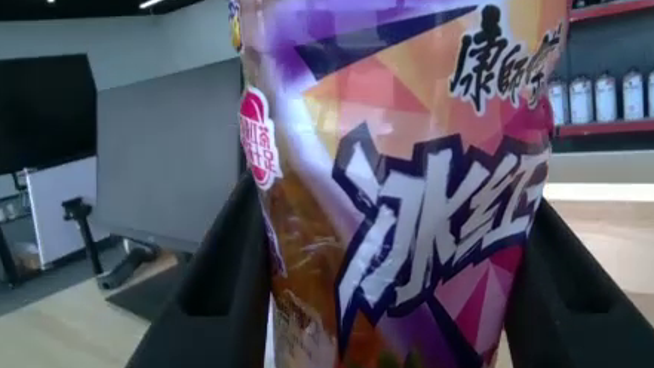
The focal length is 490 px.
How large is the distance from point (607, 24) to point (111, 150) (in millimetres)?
1941

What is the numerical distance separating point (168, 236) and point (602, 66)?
1.98 m

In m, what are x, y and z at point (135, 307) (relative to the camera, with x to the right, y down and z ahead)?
(-0.317, 0.207, 0.808)

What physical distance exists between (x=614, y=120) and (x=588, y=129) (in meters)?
0.10

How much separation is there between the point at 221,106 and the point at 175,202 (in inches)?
7.89

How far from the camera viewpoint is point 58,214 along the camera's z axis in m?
1.31

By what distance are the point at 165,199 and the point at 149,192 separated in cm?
7.1

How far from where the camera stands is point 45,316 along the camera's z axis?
0.86 metres

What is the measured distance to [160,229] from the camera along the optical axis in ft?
2.61

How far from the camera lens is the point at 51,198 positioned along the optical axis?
50.84 inches

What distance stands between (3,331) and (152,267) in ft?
0.89

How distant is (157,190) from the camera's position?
794 millimetres

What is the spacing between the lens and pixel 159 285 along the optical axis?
0.88 meters

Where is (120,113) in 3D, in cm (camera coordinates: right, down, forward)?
(-38.6, -13.1, 91.9)

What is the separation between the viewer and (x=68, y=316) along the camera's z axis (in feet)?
2.75

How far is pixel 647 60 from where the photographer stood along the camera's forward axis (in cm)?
190.1

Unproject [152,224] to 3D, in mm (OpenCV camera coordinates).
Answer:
(-294, 70, 821)

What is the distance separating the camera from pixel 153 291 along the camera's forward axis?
0.86m
